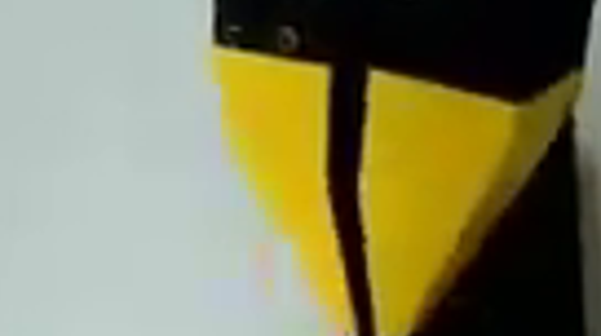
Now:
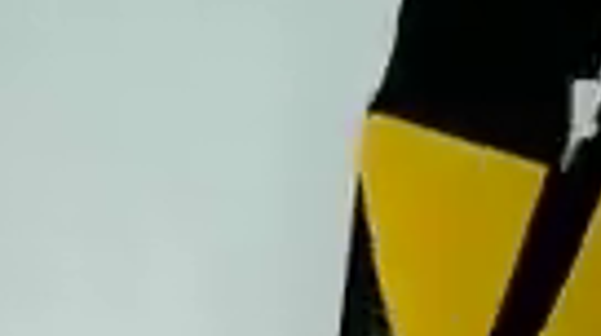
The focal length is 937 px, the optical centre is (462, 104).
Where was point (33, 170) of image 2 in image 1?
[30, 176]
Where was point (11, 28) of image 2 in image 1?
[5, 34]
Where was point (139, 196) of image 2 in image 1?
[137, 201]
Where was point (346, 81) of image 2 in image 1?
hidden
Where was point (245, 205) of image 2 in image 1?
[243, 209]
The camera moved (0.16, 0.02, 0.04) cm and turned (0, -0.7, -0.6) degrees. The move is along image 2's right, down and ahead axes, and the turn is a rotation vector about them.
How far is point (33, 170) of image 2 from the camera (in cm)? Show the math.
In image 1: (30, 176)
Lens distortion: too large to triangulate
Estimated depth ≈ 19.4 cm
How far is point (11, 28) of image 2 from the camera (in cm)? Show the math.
In image 1: (5, 34)
Lens distortion: too large to triangulate
Estimated depth ≈ 23.6 cm
